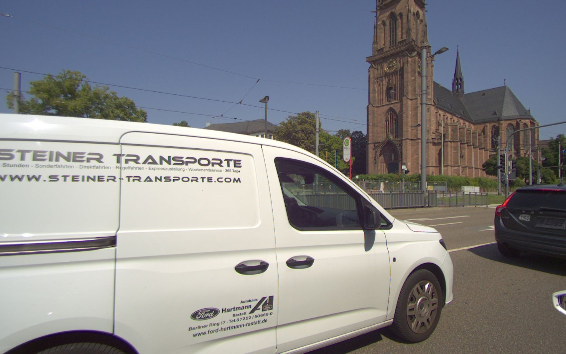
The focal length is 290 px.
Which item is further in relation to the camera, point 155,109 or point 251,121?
point 251,121

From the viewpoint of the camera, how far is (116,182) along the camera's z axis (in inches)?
60.7

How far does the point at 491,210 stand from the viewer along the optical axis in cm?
566

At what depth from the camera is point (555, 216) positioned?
4904 mm

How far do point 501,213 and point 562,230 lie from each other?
0.93 metres

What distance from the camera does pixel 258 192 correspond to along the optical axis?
6.32 ft

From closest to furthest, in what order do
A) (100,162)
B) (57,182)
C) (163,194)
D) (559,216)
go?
(57,182) < (100,162) < (163,194) < (559,216)

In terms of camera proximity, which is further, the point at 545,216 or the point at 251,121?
the point at 545,216

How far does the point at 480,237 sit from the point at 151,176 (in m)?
8.66

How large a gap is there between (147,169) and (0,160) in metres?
0.63

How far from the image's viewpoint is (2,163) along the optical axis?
4.48ft

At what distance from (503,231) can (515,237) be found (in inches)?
11.1

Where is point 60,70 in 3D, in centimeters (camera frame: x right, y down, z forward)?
(-115, -53, 148)

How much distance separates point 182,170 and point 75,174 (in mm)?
528

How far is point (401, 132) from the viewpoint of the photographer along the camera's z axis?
6696 cm

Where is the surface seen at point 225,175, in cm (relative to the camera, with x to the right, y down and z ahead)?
(-39, -2, 190)

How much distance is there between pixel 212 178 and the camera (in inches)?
69.8

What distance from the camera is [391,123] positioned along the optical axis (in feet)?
232

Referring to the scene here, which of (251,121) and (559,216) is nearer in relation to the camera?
(251,121)

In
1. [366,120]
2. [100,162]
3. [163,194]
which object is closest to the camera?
[100,162]

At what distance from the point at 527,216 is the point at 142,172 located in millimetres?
6371

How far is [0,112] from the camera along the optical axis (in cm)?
150

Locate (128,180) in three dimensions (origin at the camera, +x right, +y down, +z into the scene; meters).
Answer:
(-0.86, 0.01, 1.59)
